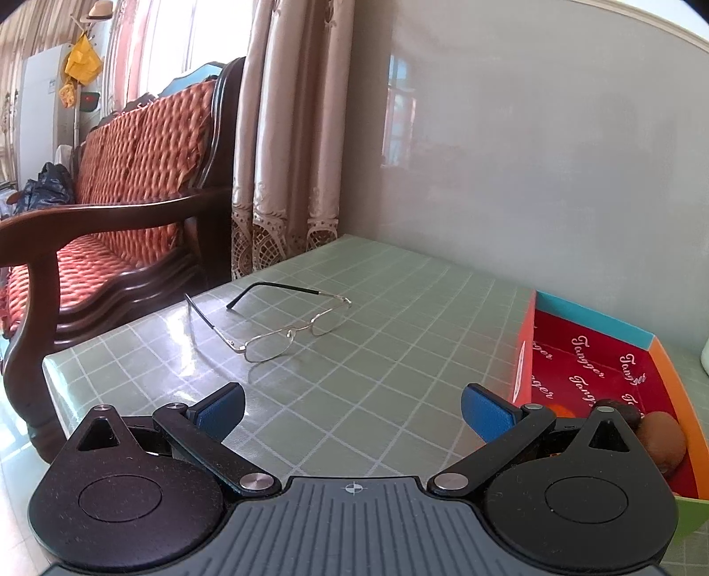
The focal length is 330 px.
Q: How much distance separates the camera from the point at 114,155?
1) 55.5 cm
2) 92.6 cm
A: 2
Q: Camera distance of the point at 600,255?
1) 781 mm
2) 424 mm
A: 2
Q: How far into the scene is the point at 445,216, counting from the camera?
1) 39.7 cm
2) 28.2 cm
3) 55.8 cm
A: 3
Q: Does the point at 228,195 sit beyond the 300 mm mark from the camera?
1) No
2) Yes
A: 2
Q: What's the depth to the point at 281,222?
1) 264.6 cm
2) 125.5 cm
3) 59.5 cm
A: 3
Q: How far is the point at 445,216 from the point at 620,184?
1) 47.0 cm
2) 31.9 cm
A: 2
